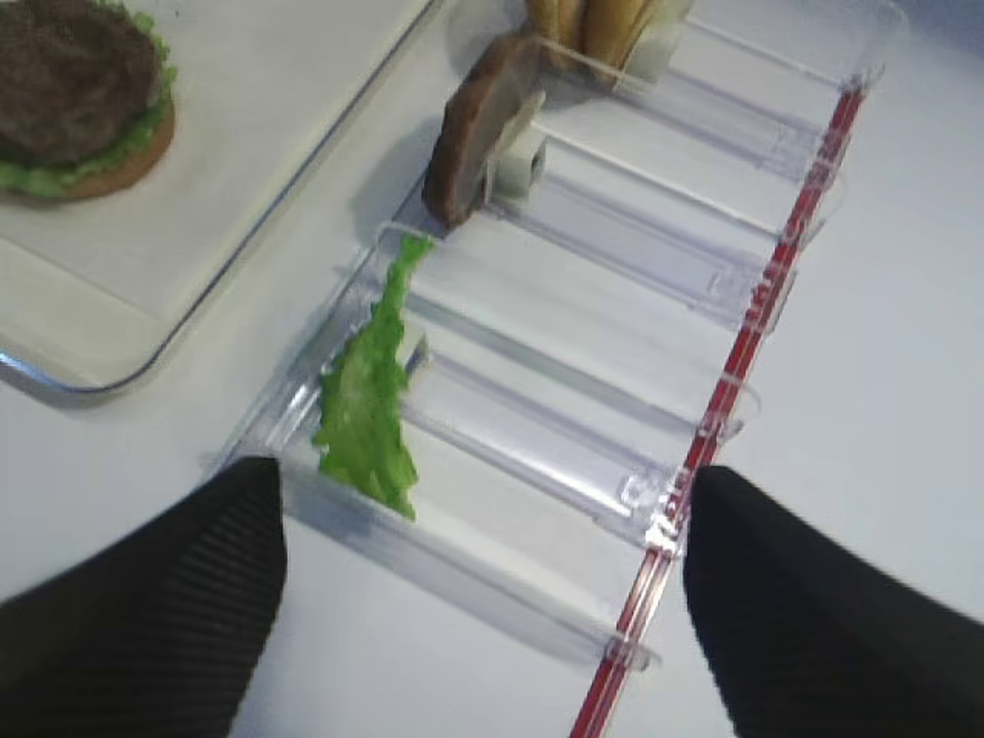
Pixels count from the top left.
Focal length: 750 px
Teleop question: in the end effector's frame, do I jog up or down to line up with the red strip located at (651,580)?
Move the gripper down.

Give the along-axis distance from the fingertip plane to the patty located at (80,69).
The patty located at (80,69): 26.2 centimetres.

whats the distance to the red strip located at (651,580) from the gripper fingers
About 21.2 centimetres straight-line.

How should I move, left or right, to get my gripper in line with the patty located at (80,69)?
Left.

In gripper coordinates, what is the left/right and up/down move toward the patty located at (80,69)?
In gripper coordinates, pointing the fingers straight at the patty located at (80,69) calls for a shift of 18.7 centimetres left and 5.8 centimetres up.

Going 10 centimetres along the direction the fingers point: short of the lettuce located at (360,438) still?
Yes

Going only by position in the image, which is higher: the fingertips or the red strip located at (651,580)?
The fingertips are higher in the image.

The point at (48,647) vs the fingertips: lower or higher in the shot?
In the shot, the point at (48,647) appears lower than the fingertips.

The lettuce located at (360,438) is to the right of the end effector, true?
No

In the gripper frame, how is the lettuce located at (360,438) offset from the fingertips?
Move the gripper 4.9 centimetres left, 6.7 centimetres down and 14.3 centimetres forward.

